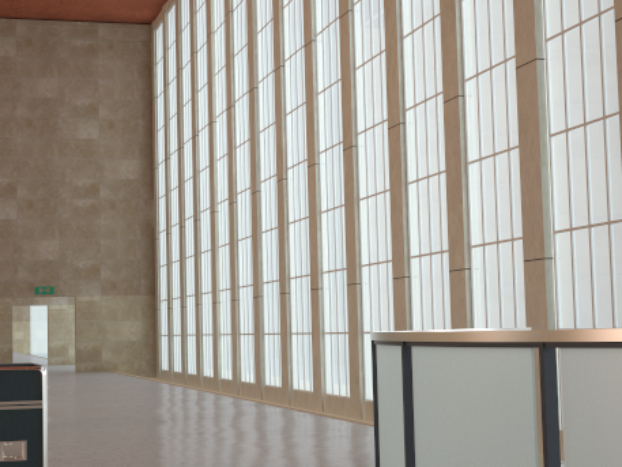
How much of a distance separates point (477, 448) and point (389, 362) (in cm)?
231

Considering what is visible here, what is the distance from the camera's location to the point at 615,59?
19.1 metres

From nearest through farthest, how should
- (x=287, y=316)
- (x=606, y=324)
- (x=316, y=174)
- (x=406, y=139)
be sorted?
(x=606, y=324)
(x=406, y=139)
(x=316, y=174)
(x=287, y=316)

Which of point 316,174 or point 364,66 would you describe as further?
point 316,174

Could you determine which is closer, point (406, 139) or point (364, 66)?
point (406, 139)

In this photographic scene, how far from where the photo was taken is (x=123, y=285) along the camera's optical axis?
5907 cm

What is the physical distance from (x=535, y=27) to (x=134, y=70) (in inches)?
1621

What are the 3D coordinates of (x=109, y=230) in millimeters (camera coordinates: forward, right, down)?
(59106, -9949, -135)

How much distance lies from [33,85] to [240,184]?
19952 mm

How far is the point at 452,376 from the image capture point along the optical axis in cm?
950

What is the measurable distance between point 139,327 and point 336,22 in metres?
30.1

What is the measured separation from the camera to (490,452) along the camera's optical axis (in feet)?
29.2

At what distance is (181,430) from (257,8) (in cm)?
2145

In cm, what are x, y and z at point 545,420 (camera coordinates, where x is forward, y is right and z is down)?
(823, 158, 126)

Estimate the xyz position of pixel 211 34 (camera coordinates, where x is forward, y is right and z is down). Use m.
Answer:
(46.86, -3.88, -7.75)

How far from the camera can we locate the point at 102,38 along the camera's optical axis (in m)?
59.6

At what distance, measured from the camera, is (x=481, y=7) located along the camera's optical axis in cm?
2375

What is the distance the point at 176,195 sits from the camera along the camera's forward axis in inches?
2154

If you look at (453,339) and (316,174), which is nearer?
(453,339)

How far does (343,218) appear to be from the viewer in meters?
31.9

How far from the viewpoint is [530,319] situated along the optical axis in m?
21.5

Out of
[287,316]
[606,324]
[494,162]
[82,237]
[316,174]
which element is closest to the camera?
[606,324]

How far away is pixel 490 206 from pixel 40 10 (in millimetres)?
38904
